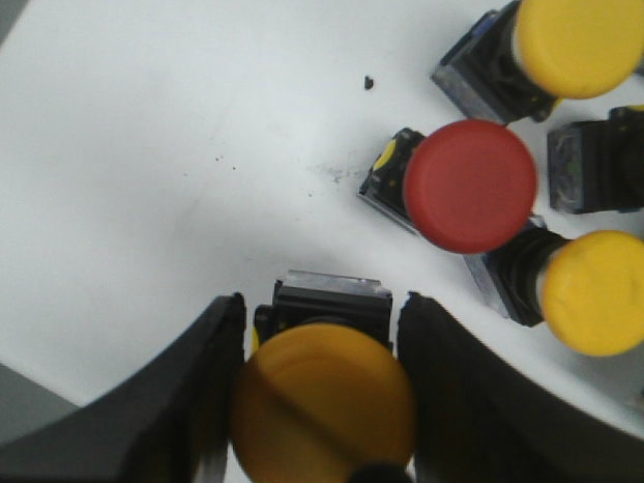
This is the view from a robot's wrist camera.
The distance from the red button near (468, 185) to the yellow button near (324, 410) is 7.6 cm.
Measured in 3D, the distance from point (554, 169) to point (626, 163) is 4.1 cm.
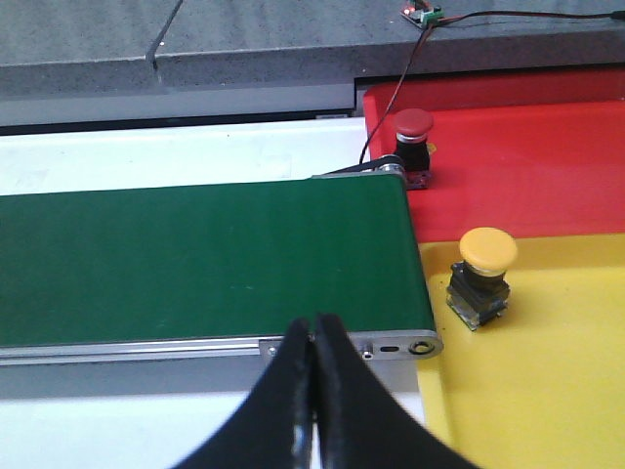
The distance from the yellow button near (482, 277) to point (531, 270) is 9.8 cm.
Measured in 3D, the distance from the red tray near (527, 176) to the red button near (412, 146) is 13.2 cm.
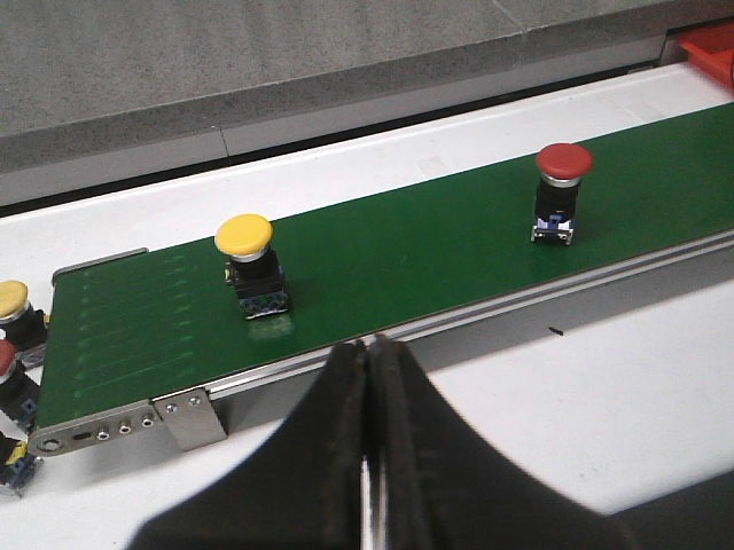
The distance from the belt near (413, 245) to the yellow button near (250, 264) is 14.1 cm.
Measured in 3D, the distance from point (330, 345) to point (474, 393) is 12.4 cm.
